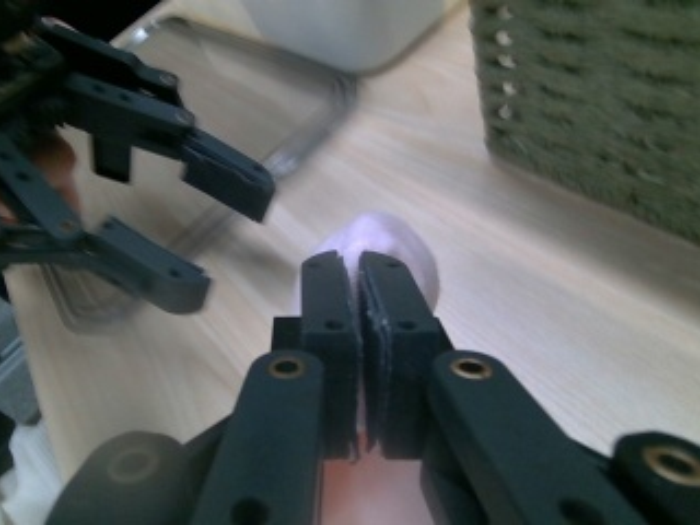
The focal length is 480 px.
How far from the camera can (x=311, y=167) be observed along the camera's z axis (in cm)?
24.6

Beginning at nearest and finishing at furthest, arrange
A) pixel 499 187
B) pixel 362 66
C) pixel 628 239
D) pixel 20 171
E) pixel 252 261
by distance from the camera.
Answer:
pixel 20 171 < pixel 628 239 < pixel 499 187 < pixel 252 261 < pixel 362 66

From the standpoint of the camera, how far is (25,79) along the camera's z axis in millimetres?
158

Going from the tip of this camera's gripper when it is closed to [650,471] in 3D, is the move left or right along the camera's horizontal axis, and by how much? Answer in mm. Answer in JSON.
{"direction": "right", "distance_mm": 35}

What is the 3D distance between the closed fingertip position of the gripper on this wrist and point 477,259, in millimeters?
88

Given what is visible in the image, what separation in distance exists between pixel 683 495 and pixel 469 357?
2.9cm

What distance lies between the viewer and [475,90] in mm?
238

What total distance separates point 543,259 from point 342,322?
0.121m

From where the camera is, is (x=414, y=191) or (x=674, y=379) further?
(x=414, y=191)

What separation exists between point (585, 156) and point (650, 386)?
7.7cm

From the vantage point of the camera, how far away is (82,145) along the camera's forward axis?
34.6 cm

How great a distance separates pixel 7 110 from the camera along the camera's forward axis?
0.504ft

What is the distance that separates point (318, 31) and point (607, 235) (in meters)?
0.183

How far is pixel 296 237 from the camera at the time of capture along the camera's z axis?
222 millimetres

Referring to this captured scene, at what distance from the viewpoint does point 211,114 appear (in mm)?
306

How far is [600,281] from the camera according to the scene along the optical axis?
0.166 m

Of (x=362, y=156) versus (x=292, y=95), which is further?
(x=292, y=95)

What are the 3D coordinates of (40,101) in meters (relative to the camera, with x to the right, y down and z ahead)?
(-0.115, -0.060, 0.165)

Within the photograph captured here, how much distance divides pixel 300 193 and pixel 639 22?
0.151 meters

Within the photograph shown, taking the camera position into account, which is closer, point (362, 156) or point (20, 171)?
point (20, 171)

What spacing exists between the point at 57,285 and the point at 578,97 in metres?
0.262

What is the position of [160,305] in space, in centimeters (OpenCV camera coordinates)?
(-6.4, 1.4, 15.5)

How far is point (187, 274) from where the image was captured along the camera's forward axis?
0.475 ft

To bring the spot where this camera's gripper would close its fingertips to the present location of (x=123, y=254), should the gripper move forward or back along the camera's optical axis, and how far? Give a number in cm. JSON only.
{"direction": "forward", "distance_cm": 2.8}

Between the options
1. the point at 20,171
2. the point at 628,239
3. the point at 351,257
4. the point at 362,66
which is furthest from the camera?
the point at 362,66

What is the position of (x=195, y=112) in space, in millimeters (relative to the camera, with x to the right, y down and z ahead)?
(-106, -103, 317)

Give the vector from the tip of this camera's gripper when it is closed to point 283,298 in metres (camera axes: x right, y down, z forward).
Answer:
(-0.028, 0.009, 0.092)
